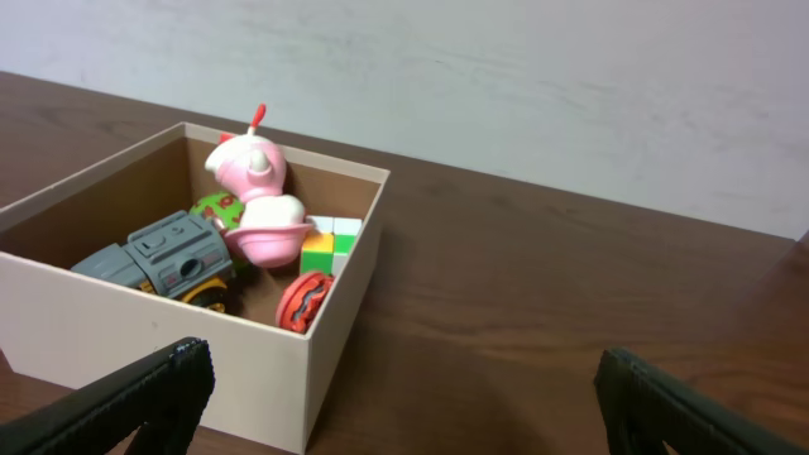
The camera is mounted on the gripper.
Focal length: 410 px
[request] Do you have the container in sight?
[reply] yes
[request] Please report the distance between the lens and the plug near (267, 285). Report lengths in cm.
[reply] not in this picture
